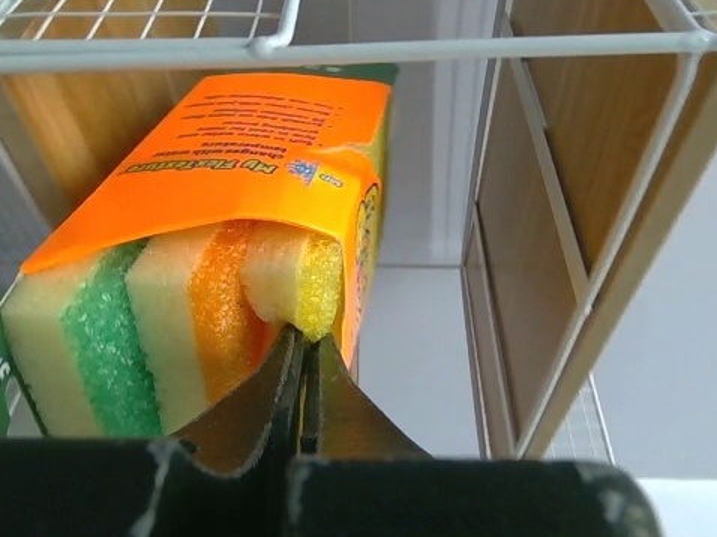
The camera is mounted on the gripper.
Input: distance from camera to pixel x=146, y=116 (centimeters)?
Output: It's about 21.0 centimeters away.
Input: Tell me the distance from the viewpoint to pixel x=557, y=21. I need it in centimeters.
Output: I'd estimate 23.0 centimeters.
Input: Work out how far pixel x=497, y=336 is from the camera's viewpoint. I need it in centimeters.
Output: Roughly 33.5 centimeters from the viewpoint.
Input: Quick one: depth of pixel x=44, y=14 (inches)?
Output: I'd say 5.5 inches.
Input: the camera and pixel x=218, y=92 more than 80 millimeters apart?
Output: yep
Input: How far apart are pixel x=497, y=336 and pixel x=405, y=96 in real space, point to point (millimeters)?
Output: ~166 millimeters
